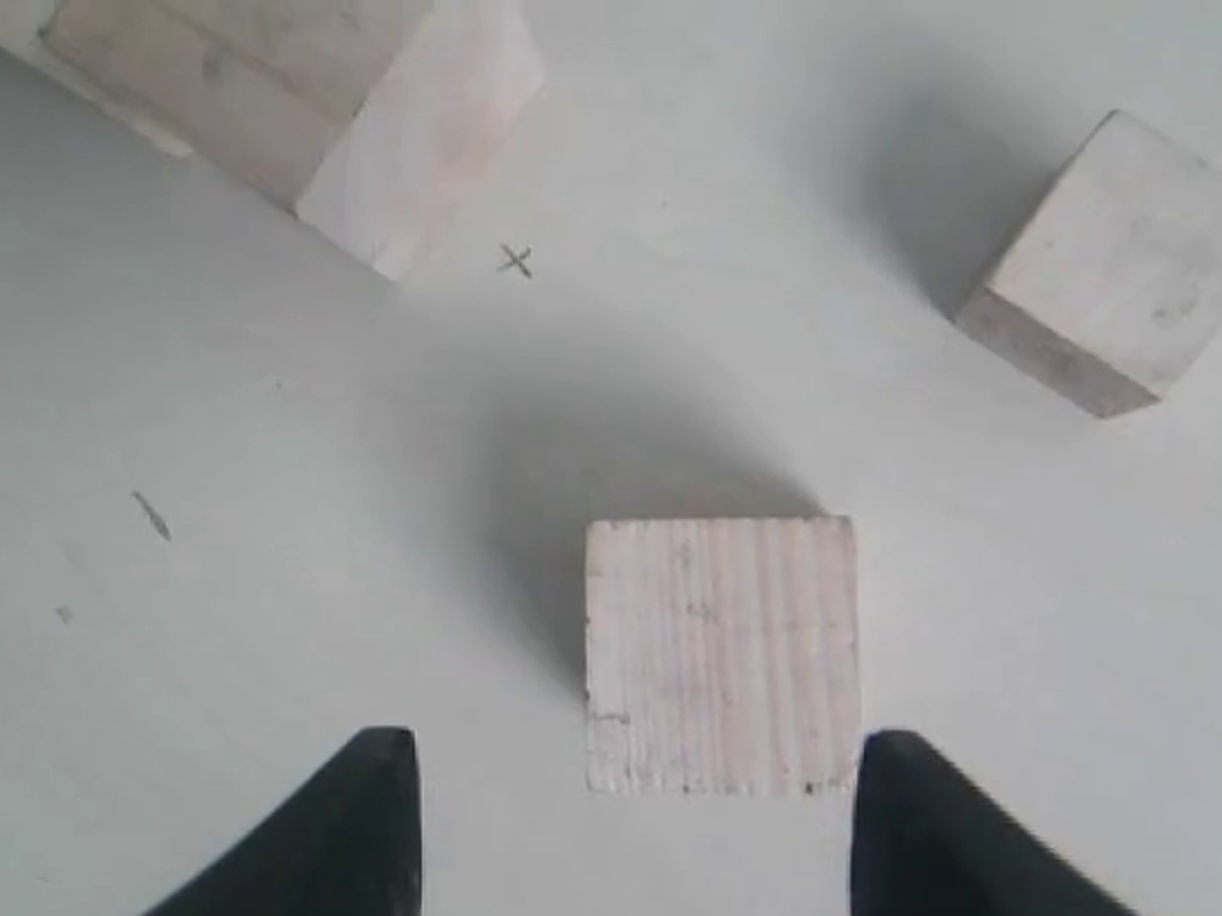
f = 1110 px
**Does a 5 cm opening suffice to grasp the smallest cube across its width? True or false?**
True.

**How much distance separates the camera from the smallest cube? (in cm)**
20.4

